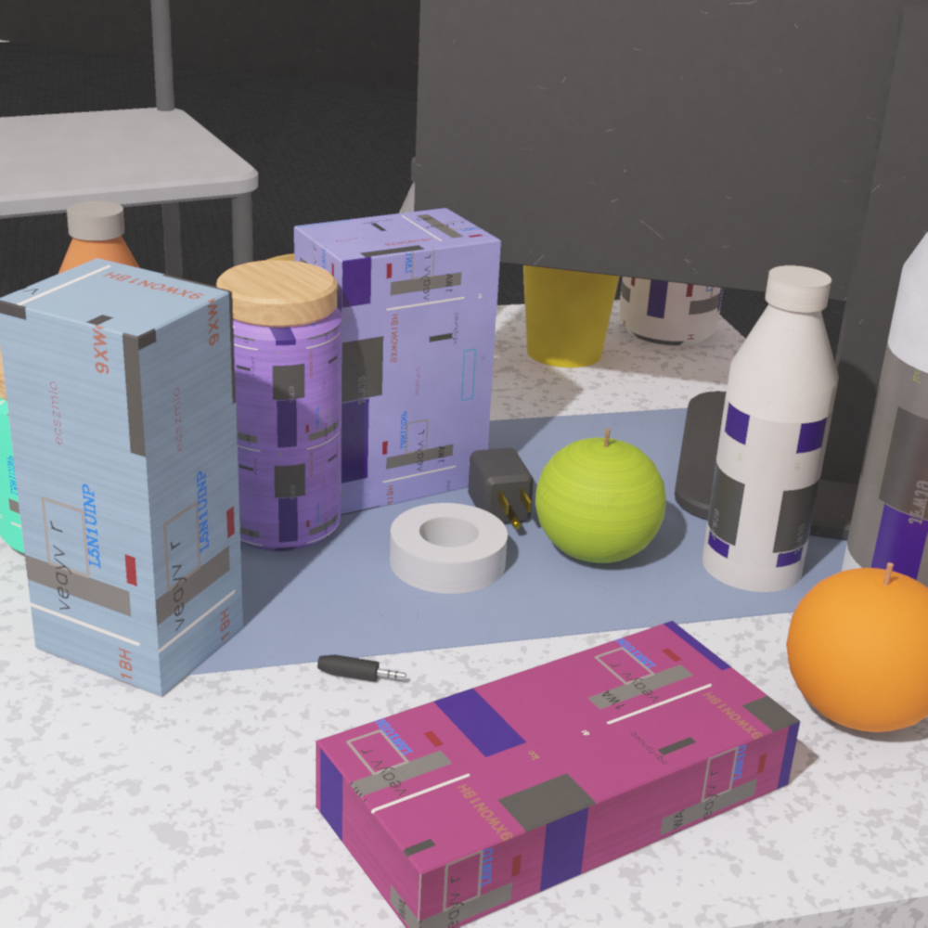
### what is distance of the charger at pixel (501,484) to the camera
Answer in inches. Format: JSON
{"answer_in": 30.4}

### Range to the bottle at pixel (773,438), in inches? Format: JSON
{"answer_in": 27.4}

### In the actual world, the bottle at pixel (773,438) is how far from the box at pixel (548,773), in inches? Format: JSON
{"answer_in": 9.3}

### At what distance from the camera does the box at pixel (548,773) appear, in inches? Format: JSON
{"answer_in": 21.5}

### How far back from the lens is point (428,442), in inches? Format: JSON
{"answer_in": 31.3}

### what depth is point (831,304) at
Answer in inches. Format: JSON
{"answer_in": 114.8}

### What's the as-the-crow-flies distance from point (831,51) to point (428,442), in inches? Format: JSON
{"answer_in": 12.0}

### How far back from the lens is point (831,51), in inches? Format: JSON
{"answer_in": 29.5}

